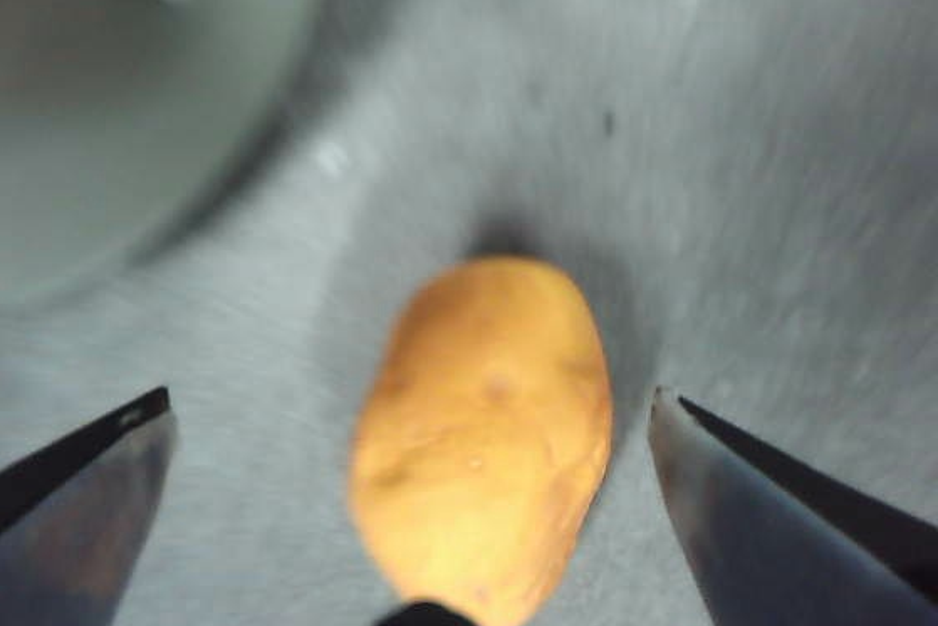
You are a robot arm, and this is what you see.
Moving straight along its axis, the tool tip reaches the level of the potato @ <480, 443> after 25 millimetres.
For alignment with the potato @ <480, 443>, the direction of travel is right.
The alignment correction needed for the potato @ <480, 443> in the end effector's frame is 15 millimetres to the right and 25 millimetres down.
